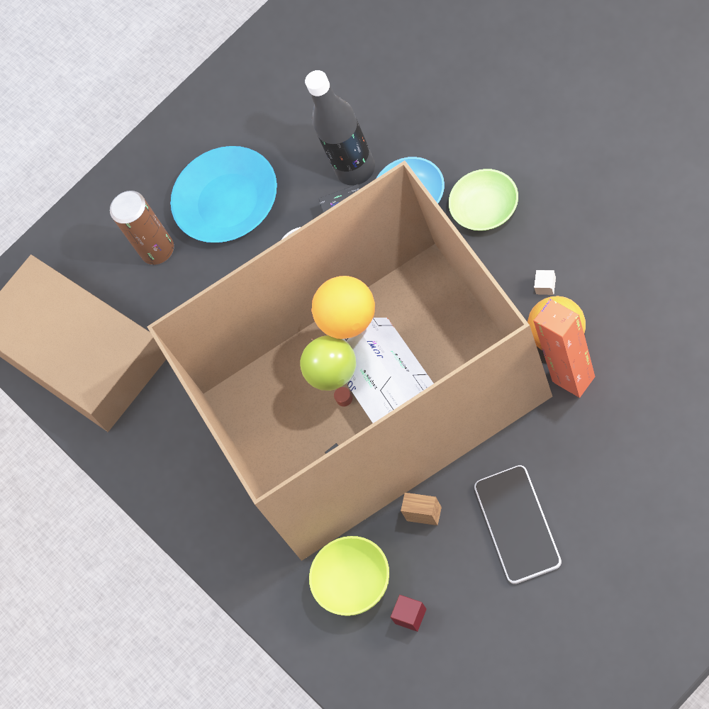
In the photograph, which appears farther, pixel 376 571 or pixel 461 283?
pixel 461 283

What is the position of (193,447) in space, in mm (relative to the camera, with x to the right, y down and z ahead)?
(-224, 129, 2346)

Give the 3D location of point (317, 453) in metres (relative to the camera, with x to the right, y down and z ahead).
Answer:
(-0.051, 0.135, 2.294)

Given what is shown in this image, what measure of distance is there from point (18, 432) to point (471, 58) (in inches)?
54.51

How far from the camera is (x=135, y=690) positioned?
10.252ft

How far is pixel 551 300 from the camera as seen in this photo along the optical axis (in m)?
2.10

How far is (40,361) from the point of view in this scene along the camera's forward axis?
7.822 ft

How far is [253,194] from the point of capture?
249.6 centimetres

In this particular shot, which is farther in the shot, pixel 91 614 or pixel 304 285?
pixel 91 614

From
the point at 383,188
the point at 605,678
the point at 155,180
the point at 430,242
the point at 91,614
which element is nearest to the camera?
the point at 605,678

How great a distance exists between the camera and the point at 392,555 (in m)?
2.21

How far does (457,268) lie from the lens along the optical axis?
2.32 meters

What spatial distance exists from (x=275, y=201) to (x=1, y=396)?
1194 mm

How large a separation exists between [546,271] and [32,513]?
4.683 feet

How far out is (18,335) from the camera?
94.96 inches

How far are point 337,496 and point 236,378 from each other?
307 mm

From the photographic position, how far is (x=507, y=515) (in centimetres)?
218.7
